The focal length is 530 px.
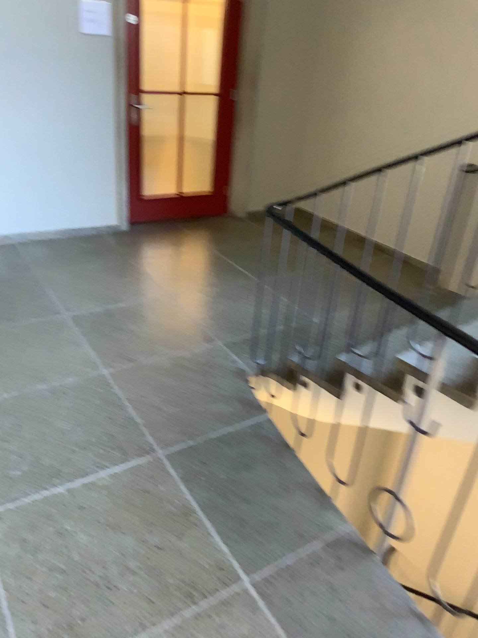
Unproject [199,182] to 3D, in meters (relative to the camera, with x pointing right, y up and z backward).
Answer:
(-0.36, 1.22, -4.95)

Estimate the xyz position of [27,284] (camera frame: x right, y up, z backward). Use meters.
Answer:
(-1.42, 0.19, -3.57)

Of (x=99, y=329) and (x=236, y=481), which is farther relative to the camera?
(x=99, y=329)

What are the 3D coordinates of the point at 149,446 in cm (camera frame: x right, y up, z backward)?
(-38, -57, -227)

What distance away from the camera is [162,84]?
434 cm

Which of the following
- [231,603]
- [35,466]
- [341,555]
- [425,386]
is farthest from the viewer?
[425,386]

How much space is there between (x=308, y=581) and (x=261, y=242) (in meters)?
3.29

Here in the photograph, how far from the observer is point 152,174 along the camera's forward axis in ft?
15.3

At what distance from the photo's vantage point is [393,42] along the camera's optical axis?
428cm

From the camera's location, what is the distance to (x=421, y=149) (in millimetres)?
4246

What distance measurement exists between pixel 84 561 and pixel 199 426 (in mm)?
809

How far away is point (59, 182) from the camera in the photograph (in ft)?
13.6

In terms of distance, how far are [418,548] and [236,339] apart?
164 centimetres

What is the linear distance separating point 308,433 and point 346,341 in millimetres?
967

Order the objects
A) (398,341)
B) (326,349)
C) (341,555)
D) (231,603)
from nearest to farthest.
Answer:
(231,603)
(341,555)
(398,341)
(326,349)

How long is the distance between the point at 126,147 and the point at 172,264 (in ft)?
3.61

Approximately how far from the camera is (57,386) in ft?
8.48

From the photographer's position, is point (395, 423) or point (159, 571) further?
point (395, 423)

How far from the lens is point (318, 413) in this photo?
2.10 meters

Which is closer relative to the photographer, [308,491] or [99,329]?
[308,491]

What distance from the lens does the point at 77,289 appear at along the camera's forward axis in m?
3.57

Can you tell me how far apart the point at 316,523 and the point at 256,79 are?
3892 mm

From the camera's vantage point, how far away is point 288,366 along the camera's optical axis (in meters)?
2.70
